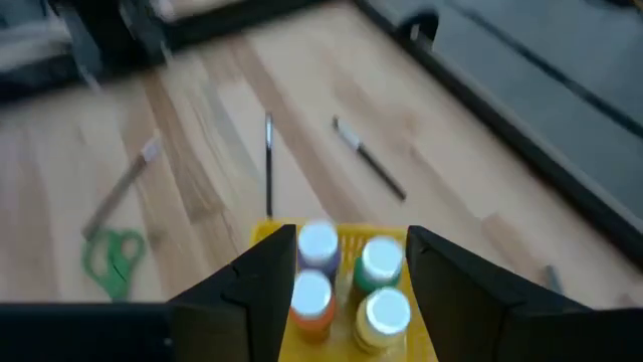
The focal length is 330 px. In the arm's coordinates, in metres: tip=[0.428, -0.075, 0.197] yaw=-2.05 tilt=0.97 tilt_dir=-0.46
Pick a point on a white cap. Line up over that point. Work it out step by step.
White cap: at (317, 241)
Spot straight below the gripper: (342, 340)
Error right in the image ≈ -0.017 m
Error up in the image ≈ 0.045 m
Image right, in the arm's axes = (cos(yaw), sin(yaw)) = (cos(-2.05), sin(-2.05)) = (-0.461, -0.887)
Image up, in the arm's axes = (-sin(yaw), cos(yaw)) = (0.887, -0.461)
Move = error right × image right + error up × image up = -0.017 × (-0.461, -0.887) + 0.045 × (0.887, -0.461) = (0.048, -0.006) m
New position = tip + move = (0.428, -0.075) + (0.048, -0.006) = (0.476, -0.081) m
Distance to move = √(0.048² + (-0.006)²) = 0.048 m
Already lined up (within 0.02 m)? 0.048 ≥ 0.02, so no
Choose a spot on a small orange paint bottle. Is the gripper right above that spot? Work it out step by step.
Small orange paint bottle: at (313, 298)
Spot straight below the gripper: (342, 340)
Error right in the image ≈ -0.018 m
Error up in the image ≈ 0.009 m
Image right, in the arm's axes = (cos(yaw), sin(yaw)) = (cos(-2.05), sin(-2.05)) = (-0.461, -0.887)
Image up, in the arm's axes = (-sin(yaw), cos(yaw)) = (0.887, -0.461)
Move = error right × image right + error up × image up = -0.018 × (-0.461, -0.887) + 0.009 × (0.887, -0.461) = (0.016, 0.012) m
New position = tip + move = (0.428, -0.075) + (0.016, 0.012) = (0.444, -0.063) m
Distance to move = √(0.016² + 0.012²) = 0.02000 m
Lined up (within 0.02 m)? 0.02000 ≥ 0.02, so no
